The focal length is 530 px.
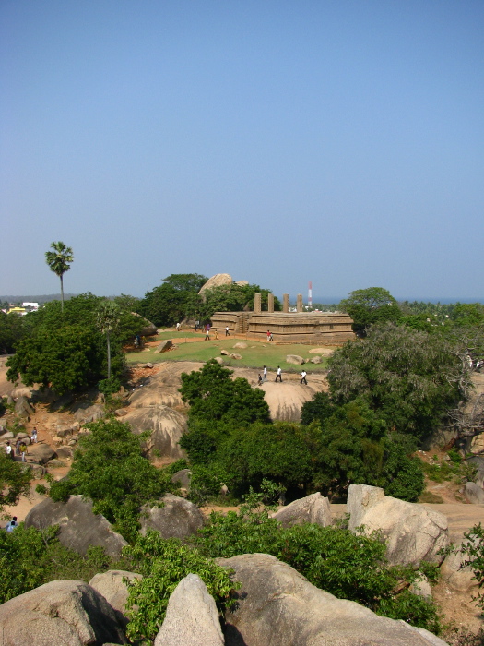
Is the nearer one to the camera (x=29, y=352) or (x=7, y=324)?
(x=29, y=352)

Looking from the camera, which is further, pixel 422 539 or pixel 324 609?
pixel 422 539

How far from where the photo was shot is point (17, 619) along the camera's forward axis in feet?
26.1

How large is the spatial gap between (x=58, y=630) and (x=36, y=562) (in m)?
6.94

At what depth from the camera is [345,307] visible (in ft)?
208

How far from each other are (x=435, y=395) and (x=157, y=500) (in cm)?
1767

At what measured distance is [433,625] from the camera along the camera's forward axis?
10758 mm

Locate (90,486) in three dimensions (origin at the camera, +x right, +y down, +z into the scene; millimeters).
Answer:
(-4910, 5315, 17250)

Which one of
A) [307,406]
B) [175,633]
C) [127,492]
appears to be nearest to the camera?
[175,633]

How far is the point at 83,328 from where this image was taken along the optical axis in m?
35.7

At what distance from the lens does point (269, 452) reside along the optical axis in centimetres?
2212

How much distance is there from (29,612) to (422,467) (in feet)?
75.5

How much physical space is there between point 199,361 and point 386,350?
12.6 metres

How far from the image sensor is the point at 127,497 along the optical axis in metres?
17.2

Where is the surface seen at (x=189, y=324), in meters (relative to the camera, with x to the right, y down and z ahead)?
(-5.64, 0.15, 57.00)

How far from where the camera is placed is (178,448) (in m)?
28.2

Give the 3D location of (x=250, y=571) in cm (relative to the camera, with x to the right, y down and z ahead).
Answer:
(15, 437, 934)

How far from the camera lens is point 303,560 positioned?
35.7 ft

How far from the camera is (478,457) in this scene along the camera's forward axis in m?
27.8

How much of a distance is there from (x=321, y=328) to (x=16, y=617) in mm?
38586

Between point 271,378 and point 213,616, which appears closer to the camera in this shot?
point 213,616

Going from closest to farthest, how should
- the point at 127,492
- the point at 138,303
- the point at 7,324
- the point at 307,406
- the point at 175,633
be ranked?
the point at 175,633
the point at 127,492
the point at 307,406
the point at 7,324
the point at 138,303

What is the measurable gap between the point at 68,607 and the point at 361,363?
24157 mm
